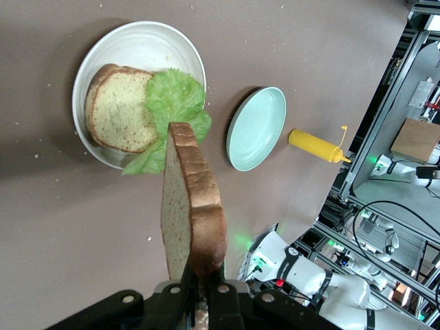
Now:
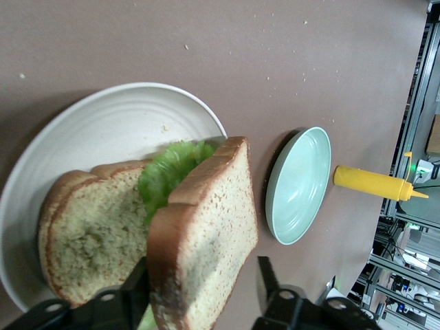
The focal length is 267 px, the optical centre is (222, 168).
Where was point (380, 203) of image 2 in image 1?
[332, 178]
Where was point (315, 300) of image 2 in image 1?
[256, 237]
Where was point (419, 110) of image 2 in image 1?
[388, 108]
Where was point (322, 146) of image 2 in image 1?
[279, 105]
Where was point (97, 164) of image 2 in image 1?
[126, 65]
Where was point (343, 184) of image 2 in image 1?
[294, 144]
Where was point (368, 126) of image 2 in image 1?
[329, 105]
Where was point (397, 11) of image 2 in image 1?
[372, 12]
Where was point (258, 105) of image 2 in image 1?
[233, 59]
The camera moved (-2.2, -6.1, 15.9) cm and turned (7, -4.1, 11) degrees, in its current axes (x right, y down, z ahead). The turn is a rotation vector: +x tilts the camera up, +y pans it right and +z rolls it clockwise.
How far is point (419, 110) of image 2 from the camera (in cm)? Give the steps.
Same point in image 1: (388, 108)
Lens distortion: small
Without the rotation = (388, 108) rotated by (-7, 4.1, -11) degrees = (399, 107)
Shift in x = 399 - 419 = -20 px
Pixels from centre = 399 - 222 = 177 px
Depth = (focal length · move right - pixels from centre · move ahead) / shift = (267 · (-2.2) - 177 · 15.9) / (-20) = (-587.4 - 2814.3) / (-20) = -3401.7 / (-20) = 170.1 cm
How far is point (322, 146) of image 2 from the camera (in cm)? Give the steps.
Same point in image 1: (279, 105)
Lens distortion: small
Without the rotation = (279, 105) rotated by (-7, 4.1, -11) degrees = (288, 126)
Shift in x = 288 - 322 = -34 px
Pixels from centre = 288 - 222 = 66 px
Depth = (focal length · move right - pixels from centre · move ahead) / shift = (267 · (-2.2) - 66 · 15.9) / (-34) = (-587.4 - 1049.4) / (-34) = -1636.8 / (-34) = 48.1 cm
